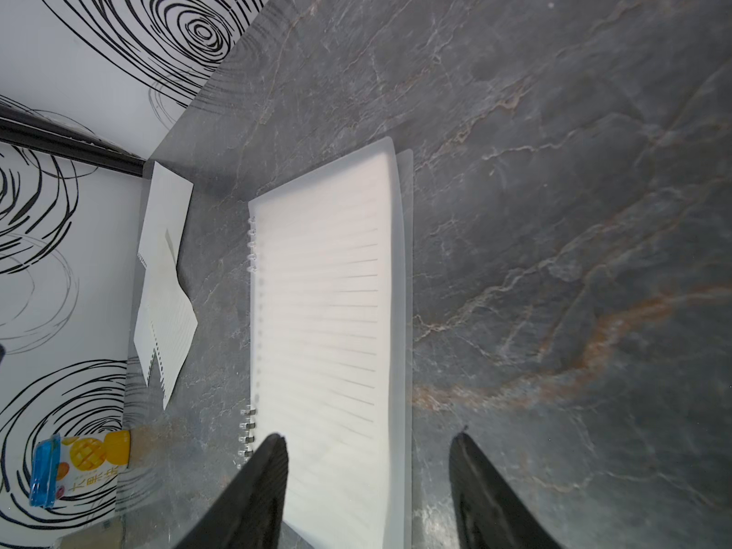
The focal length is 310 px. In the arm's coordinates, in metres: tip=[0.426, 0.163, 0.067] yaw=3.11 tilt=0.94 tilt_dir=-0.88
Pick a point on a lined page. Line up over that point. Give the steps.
Lined page: pixel (323, 222)
Spot straight below the gripper: (455, 415)
Error right in the image: about -0.089 m
Error up in the image: about 0.103 m
Image right, in the arm's axes = (cos(yaw), sin(yaw)) = (cos(3.11), sin(3.11)) = (-1.000, 0.032)
Image up, in the arm's axes = (-sin(yaw), cos(yaw)) = (-0.032, -1.000)
Move = error right * image right + error up * image up = -0.089 * (-1.000, 0.032) + 0.103 * (-0.032, -1.000) = (0.086, -0.106) m
Target = tip + move = (0.426, 0.163) + (0.086, -0.106) = (0.512, 0.057) m
Length of the move = sqrt(0.086^2 + (-0.106)^2) = 0.136 m
Lined up before moving (within 0.02 m)? 0.136 >= 0.02, so no
